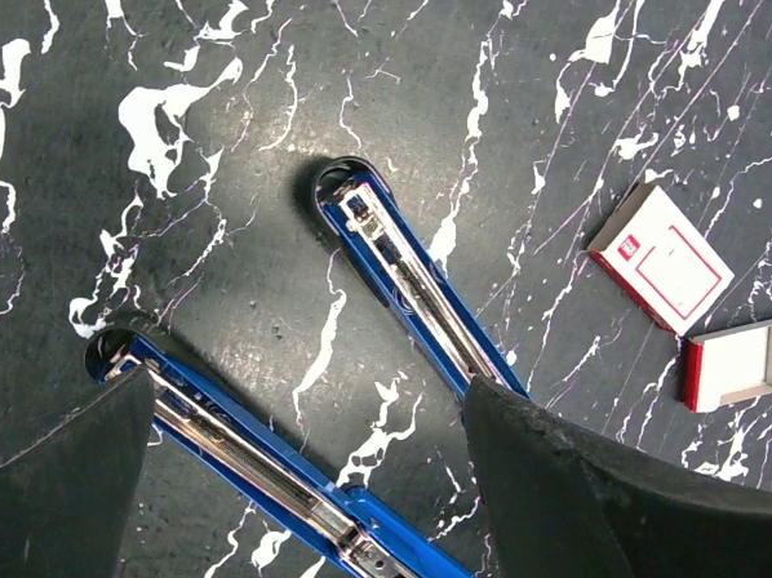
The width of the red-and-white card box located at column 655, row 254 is 0.04 metres.
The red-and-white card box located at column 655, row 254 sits 0.26 metres from the camera.
